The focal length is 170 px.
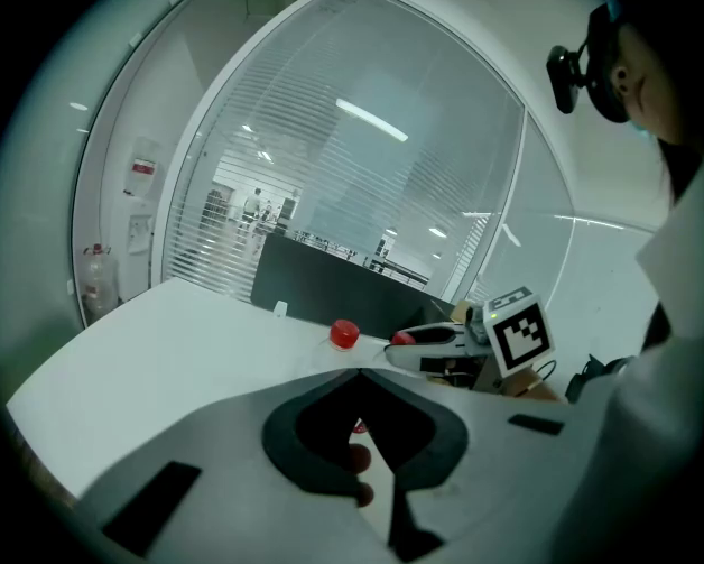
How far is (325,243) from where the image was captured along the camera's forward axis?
22.52 inches

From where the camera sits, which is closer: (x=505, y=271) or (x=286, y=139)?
(x=286, y=139)

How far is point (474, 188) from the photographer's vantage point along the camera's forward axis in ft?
1.94

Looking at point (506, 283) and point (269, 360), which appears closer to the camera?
point (269, 360)

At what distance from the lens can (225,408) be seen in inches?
1.87

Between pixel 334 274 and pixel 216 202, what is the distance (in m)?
0.46

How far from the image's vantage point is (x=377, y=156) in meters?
0.50

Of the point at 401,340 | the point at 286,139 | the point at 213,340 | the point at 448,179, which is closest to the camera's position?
the point at 401,340

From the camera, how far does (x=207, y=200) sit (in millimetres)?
427

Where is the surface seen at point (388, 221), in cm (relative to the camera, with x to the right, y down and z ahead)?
(13.3, -22.3, 59.2)

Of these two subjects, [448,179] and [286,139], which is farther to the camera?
[448,179]

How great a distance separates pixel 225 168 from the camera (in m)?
0.41

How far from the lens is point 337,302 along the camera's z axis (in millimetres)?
570

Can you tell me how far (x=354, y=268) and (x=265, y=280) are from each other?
28.9 cm

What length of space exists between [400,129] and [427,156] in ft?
0.47

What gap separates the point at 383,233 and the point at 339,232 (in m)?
0.17

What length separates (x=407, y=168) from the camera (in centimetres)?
53.5

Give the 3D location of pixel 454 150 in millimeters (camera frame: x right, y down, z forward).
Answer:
(415, -540, 523)

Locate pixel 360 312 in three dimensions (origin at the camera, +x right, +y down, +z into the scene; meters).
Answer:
(0.030, 0.109, 0.602)

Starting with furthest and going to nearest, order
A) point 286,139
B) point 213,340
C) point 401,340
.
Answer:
1. point 286,139
2. point 213,340
3. point 401,340

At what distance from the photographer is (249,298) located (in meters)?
0.51

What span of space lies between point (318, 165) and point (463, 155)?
23.56 inches

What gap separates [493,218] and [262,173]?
997 millimetres
